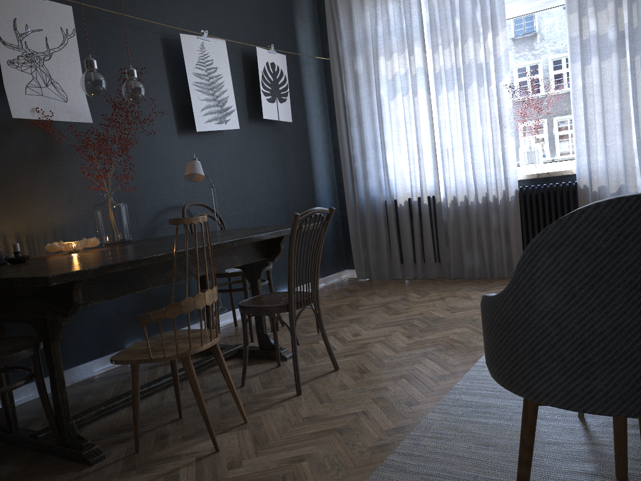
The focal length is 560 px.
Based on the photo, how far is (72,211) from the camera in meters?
3.13

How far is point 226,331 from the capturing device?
3890 millimetres

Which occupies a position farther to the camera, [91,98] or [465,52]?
[465,52]

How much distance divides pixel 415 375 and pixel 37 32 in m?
2.59

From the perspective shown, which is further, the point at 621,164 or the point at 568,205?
the point at 568,205

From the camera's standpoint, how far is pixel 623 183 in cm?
408

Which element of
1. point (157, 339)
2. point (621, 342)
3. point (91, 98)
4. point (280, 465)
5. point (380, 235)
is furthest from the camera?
point (380, 235)

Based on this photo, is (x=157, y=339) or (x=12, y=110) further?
(x=12, y=110)

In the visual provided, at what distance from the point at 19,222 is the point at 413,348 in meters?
2.17

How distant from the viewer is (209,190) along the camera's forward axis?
4.06 meters

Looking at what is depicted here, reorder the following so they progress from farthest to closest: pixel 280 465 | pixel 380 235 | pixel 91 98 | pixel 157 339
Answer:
pixel 380 235
pixel 91 98
pixel 157 339
pixel 280 465

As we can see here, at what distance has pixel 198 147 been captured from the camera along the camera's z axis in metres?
3.98

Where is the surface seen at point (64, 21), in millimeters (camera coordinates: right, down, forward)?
(-1402, -1245, 3036)

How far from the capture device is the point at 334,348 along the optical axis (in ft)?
10.3

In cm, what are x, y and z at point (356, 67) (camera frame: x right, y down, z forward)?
(33, -167, 511)

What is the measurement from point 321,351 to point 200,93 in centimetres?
203

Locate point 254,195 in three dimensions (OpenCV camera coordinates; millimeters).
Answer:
(-535, -434, 4495)

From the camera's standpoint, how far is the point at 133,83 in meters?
2.71

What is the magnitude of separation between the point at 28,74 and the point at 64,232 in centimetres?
84

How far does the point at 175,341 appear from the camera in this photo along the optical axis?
1.96 metres

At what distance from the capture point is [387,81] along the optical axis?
4956 mm

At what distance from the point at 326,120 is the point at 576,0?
237 centimetres

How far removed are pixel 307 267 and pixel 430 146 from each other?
2.69 metres
